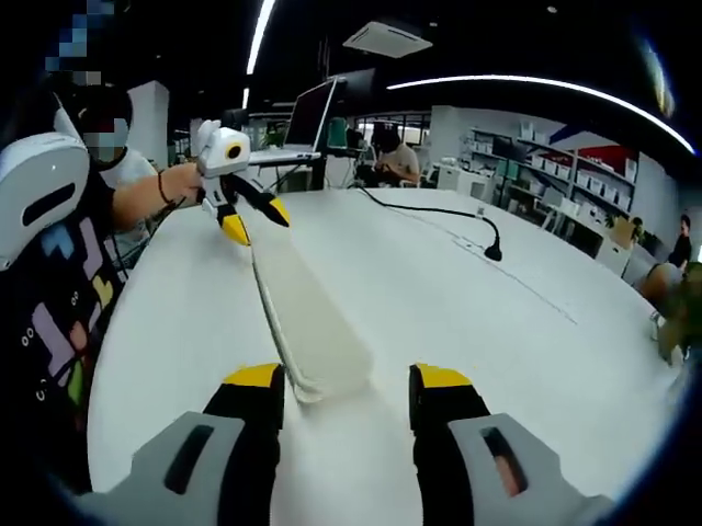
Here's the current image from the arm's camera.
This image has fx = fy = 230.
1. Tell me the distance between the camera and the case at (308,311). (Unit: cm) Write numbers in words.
Twenty-two centimetres
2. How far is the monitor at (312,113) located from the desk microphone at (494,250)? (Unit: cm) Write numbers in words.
Sixty-six centimetres
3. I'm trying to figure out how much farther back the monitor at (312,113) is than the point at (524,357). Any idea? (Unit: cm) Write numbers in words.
Forty-six centimetres
